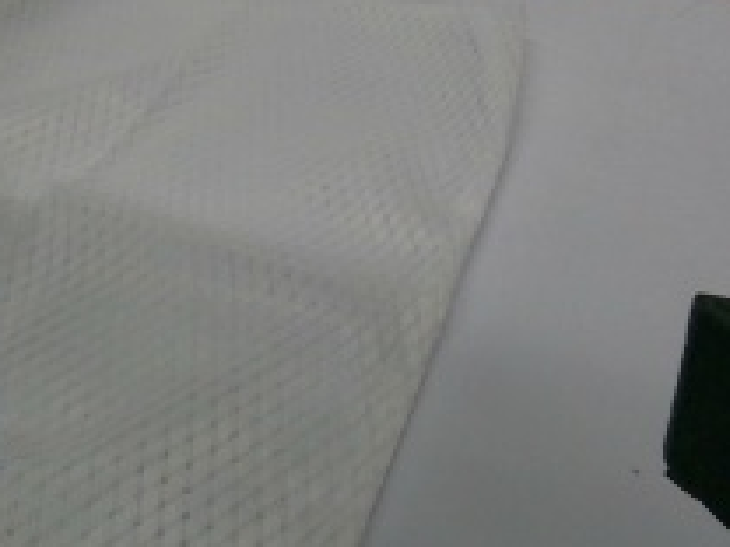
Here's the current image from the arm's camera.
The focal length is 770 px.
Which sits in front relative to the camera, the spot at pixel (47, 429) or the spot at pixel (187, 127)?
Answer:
The spot at pixel (47, 429), it seems.
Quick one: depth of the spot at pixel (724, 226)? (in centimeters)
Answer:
Estimated at 27.5 centimeters.
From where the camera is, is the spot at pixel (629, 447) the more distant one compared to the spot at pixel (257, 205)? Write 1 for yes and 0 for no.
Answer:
0
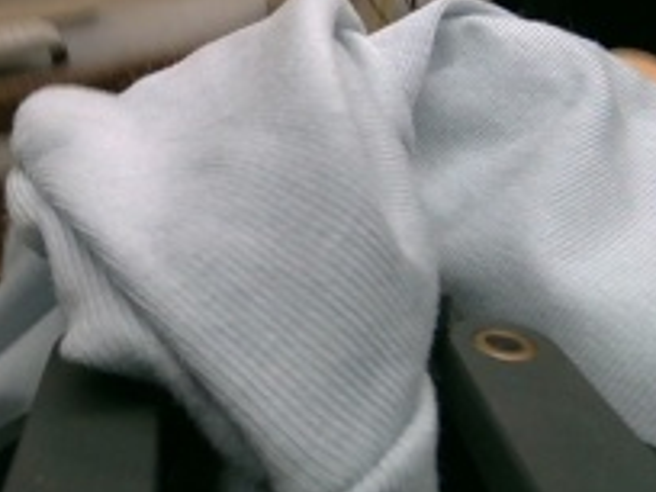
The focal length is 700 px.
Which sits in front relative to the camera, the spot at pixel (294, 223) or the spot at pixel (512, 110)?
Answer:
The spot at pixel (294, 223), it seems.
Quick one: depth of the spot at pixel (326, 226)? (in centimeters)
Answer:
Estimated at 6.6 centimeters.
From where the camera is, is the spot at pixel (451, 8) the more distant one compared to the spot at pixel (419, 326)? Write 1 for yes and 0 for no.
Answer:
1
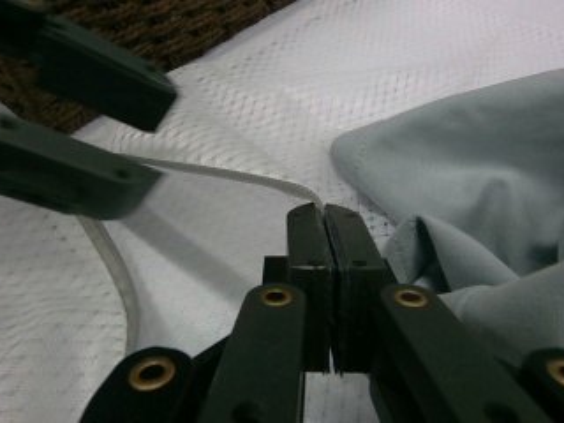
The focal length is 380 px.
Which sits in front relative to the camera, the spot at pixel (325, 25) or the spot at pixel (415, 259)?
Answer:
The spot at pixel (415, 259), it seems.
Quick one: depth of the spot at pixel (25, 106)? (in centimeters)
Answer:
Estimated at 19.4 centimeters.
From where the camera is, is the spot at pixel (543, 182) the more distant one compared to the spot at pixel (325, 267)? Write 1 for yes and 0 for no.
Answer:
1
